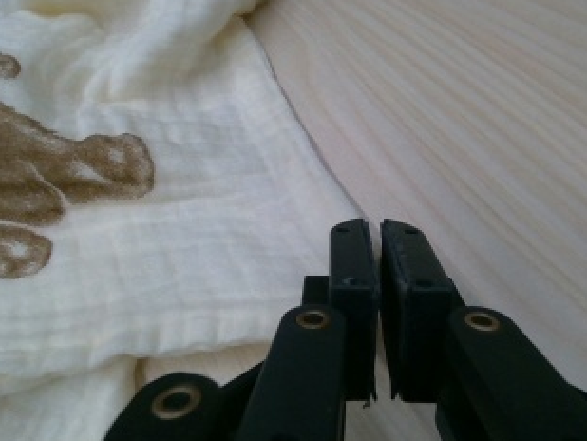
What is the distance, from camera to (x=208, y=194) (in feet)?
0.443

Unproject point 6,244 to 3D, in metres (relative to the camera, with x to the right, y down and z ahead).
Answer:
(-0.082, 0.007, 0.126)

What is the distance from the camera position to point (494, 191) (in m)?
0.132

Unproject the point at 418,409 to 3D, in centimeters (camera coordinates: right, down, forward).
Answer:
(3.1, 4.7, 10.0)

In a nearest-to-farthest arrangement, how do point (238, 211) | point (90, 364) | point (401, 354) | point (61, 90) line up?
point (401, 354) < point (90, 364) < point (238, 211) < point (61, 90)

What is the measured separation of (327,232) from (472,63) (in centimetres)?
10.0

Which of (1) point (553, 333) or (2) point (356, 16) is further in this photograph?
(2) point (356, 16)

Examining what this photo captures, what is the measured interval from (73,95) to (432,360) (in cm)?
16.7

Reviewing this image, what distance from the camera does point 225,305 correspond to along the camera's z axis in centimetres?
10.4

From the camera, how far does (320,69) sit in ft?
0.545

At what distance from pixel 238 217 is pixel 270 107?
51mm

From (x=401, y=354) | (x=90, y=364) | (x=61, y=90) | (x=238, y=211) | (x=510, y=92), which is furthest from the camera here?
(x=61, y=90)

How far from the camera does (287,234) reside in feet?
0.392

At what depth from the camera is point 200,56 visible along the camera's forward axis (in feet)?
0.575

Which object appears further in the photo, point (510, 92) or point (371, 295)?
point (510, 92)

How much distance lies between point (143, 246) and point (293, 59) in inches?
3.84

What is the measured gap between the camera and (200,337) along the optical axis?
0.100m

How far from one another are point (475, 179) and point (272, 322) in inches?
3.35

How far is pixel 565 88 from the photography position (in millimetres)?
148

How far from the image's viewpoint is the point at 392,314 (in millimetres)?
79

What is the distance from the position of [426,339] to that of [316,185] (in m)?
0.068

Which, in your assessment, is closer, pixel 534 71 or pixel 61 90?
pixel 534 71

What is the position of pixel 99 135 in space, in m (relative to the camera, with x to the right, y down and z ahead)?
(-0.068, -0.030, 0.154)
